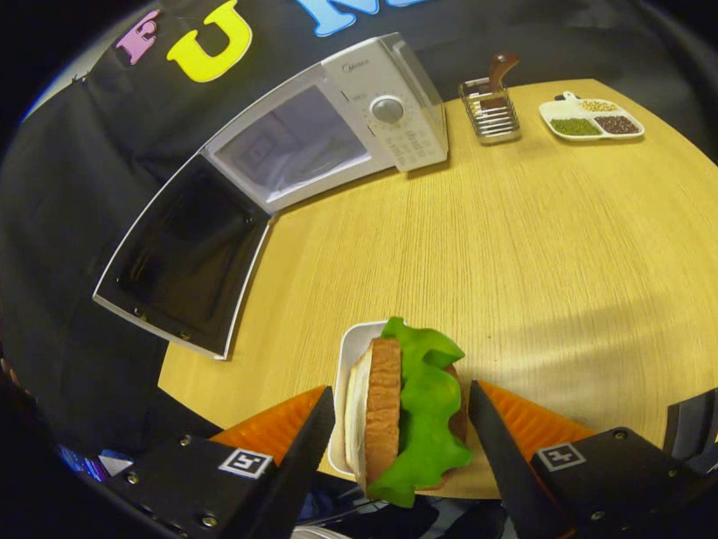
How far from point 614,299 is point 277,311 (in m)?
0.42

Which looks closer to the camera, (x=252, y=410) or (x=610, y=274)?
(x=610, y=274)

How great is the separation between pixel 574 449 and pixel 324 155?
56.5cm

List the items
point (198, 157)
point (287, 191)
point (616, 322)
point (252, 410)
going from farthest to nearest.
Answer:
point (287, 191), point (198, 157), point (252, 410), point (616, 322)

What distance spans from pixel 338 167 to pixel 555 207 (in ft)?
1.19

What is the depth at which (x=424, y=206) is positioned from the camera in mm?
364

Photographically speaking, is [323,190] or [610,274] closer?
[610,274]

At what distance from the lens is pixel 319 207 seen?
51.1 centimetres

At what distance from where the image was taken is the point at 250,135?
44.1 cm

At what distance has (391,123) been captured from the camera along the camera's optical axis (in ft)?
1.09

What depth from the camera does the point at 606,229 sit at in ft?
0.65

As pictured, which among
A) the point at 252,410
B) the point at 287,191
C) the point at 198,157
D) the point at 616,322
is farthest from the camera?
the point at 287,191

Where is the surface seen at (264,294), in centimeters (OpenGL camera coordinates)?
(-16.0, -4.7, -45.1)

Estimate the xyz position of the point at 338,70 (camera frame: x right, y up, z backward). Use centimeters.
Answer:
(-3.7, 28.3, -26.8)

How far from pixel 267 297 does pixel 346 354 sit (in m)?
0.25

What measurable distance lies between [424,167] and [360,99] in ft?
0.56

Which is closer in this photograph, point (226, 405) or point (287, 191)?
point (226, 405)

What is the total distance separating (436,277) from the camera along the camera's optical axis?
288 millimetres

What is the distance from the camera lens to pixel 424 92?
0.33m

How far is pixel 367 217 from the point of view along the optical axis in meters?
0.41

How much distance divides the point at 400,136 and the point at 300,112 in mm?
189

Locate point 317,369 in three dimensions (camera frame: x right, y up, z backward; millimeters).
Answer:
(-52, -132, -306)

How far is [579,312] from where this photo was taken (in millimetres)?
181
